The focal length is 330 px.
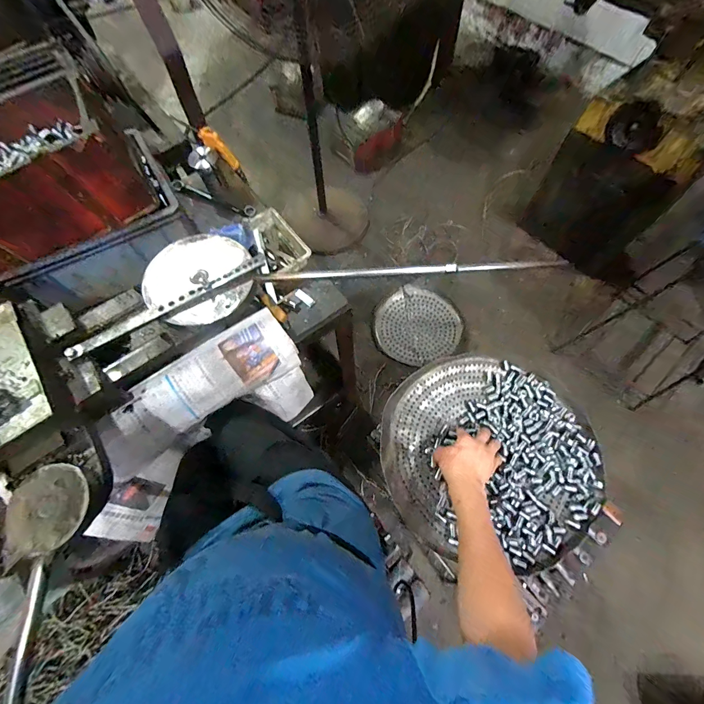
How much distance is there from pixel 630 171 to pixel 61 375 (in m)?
1.870

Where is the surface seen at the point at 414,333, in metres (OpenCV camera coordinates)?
(0.283, -0.085, 1.508)

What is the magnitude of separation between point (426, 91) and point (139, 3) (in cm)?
207.3

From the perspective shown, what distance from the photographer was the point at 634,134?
1.134 meters

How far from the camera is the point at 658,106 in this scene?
1.067 metres

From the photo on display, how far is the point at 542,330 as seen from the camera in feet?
5.022

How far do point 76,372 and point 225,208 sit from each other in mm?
547

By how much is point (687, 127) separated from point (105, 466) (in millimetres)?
1760

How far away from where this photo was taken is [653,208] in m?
1.297

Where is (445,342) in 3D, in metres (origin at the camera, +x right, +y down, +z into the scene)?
(0.411, -0.043, 1.468)

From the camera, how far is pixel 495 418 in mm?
656

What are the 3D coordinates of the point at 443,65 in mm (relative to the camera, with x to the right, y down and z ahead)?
(598, -1874, 2188)

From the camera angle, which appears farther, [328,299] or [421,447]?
[328,299]

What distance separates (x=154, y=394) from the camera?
0.616 meters

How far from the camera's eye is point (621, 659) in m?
1.069

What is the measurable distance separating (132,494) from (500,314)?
4.974 feet

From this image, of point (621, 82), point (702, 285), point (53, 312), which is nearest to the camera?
point (53, 312)

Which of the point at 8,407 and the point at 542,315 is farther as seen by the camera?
the point at 542,315

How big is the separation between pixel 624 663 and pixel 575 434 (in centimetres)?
103.0

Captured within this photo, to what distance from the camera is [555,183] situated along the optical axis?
1.553 meters

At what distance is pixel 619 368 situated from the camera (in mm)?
1466

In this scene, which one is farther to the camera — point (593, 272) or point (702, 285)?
point (593, 272)

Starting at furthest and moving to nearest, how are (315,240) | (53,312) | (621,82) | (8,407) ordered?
(315,240) > (621,82) > (53,312) > (8,407)
